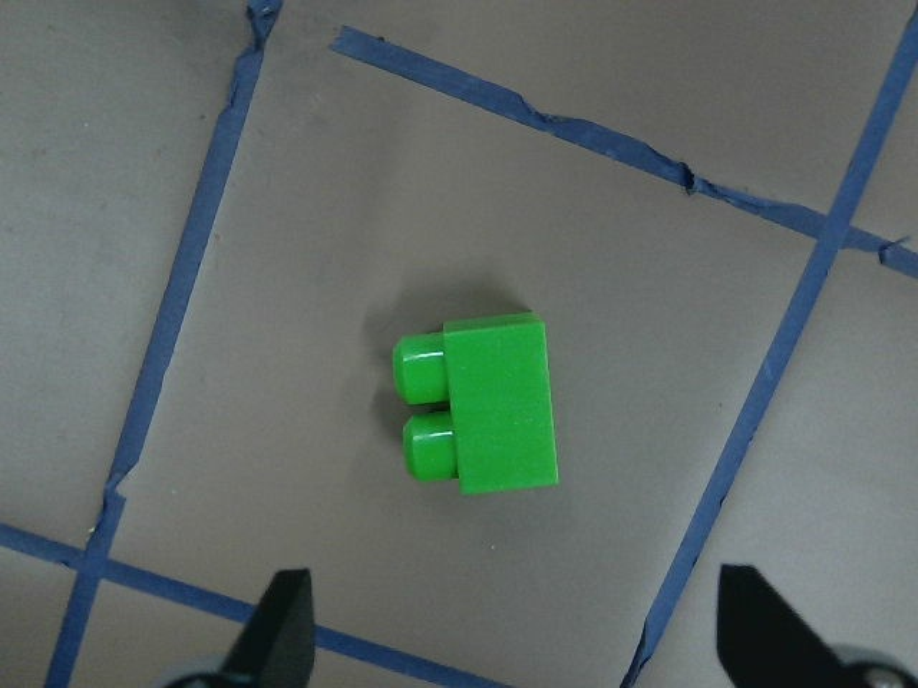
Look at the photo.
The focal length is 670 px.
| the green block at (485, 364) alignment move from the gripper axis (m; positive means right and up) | -0.004, 0.041 |
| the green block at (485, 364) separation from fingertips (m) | 0.094 |
